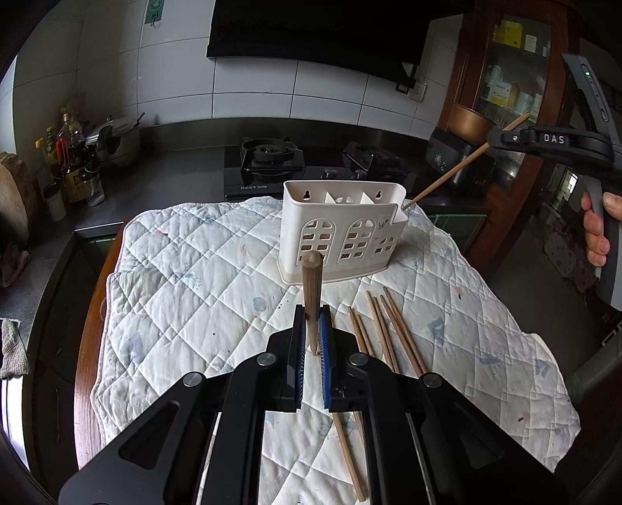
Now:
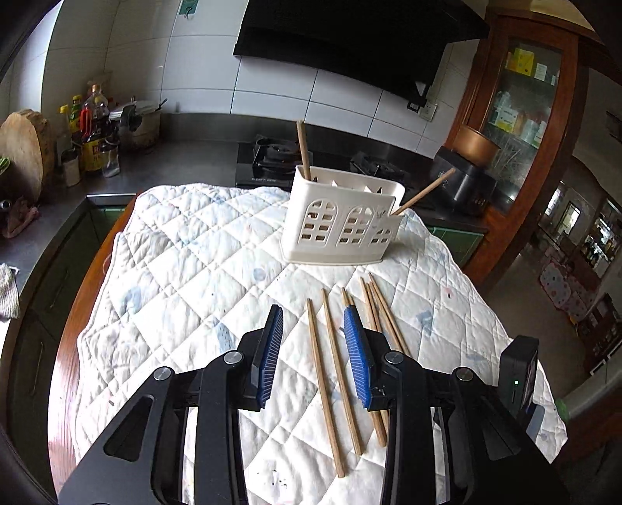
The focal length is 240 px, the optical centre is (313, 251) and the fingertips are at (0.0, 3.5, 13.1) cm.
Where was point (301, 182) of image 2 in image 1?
[292, 203]
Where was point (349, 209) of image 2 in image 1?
[348, 225]
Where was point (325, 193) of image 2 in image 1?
[320, 212]
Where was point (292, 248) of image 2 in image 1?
[291, 271]
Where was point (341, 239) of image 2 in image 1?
[343, 255]
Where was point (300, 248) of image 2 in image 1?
[299, 270]
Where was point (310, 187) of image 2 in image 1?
[303, 208]
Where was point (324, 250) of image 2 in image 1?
[325, 268]
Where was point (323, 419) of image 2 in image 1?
[340, 450]
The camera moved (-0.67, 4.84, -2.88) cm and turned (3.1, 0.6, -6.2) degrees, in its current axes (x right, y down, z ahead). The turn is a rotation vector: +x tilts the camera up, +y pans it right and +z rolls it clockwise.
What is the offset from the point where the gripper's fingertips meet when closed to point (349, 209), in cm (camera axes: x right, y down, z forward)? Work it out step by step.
In image 1: (348, 225)
Lens distortion: small
Corrected for the turn = (348, 225) rotated by (-3.1, -0.6, 6.2) degrees = (347, 242)
Disparity in y = 242 − 209 = 33 px
Pixels from centre = 242 − 251 = -9 px
Depth = (focal length × move down − pixels from centre × move ahead) ÷ disparity = (240 × 4.84 − (-9) × (-2.88)) ÷ 33 = (1161.6 − 25.92) ÷ 33 = 1135.68 ÷ 33 = 34.4 cm
Right of the camera ≈ 5.3 cm
Down from the camera ≈ -6.1 cm
Offset = (right, down, depth) − fingertips = (5.3, -6.1, 34.4) − (0.0, 3.5, 13.1) = (5.3, -9.6, 21.3) cm
Between the fingers? no
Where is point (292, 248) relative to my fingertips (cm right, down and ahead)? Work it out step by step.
In image 1: (291, 271)
Lens distortion: small
Corrected for the turn = (291, 271) rotated by (-3.1, -0.6, 6.2) degrees = (286, 281)
Disparity in y = 281 − 248 = 33 px
Pixels from centre = 281 − 251 = 30 px
Depth = (focal length × move down − pixels from centre × move ahead) ÷ disparity = (240 × 4.84 − 30 × (-2.88)) ÷ 33 = (1161.6 − (-86.4)) ÷ 33 = 1248 ÷ 33 = 37.8 cm
Right of the camera = (x − centre x) × depth ÷ focal length = (292 − 313) × 37.8 ÷ 240 = -3.3 cm
Down from the camera = (y − centre y) × depth ÷ focal length = (248 − 251) × 37.8 ÷ 240 = -0.5 cm
Offset = (right, down, depth) − fingertips = (-3.3, -0.5, 37.8) − (0.0, 3.5, 13.1) = (-3.3, -4.0, 24.7) cm
Between the fingers? no
